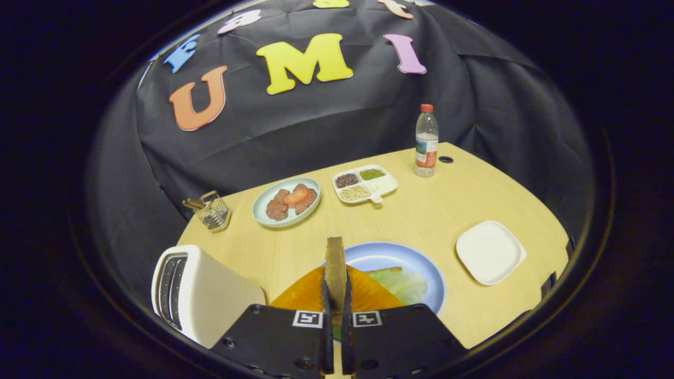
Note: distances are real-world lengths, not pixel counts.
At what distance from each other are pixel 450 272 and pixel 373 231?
17.9 centimetres

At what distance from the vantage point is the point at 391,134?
72.3cm

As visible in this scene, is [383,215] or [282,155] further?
[282,155]

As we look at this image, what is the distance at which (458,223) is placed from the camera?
0.943ft

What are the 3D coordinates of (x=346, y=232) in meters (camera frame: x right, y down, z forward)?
(0.009, 0.092, 0.336)

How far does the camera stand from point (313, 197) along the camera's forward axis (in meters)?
0.443

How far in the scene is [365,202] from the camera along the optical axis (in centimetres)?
41.0

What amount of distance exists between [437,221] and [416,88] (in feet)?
2.383

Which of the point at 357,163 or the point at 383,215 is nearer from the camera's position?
the point at 383,215

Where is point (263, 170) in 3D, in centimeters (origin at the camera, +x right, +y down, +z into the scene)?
(-34.5, -11.7, 68.5)

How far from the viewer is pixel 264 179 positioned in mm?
709

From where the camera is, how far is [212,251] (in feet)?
1.070

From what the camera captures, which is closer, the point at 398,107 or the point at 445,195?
the point at 445,195

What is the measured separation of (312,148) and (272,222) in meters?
0.423

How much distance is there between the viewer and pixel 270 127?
599mm

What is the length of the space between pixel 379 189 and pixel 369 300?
363mm

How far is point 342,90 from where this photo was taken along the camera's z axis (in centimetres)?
57.4

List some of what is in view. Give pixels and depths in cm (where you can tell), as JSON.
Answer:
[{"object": "divided dish", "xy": [365, 183], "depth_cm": 45.6}, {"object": "meat plate", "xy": [287, 201], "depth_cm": 44.3}, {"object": "desk", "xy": [422, 210], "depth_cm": 34.5}, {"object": "blue plate", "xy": [393, 258], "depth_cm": 24.7}, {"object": "water bottle", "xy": [426, 141]}, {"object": "white square plate", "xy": [489, 253]}]
